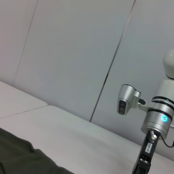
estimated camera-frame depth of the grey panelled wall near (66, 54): 35.5 inches
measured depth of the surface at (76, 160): 22.0 inches
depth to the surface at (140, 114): 32.8 inches
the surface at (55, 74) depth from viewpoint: 36.5 inches
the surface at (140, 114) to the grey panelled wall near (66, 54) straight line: 14.7 inches
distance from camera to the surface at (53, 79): 36.7 inches
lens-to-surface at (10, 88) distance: 37.7 inches
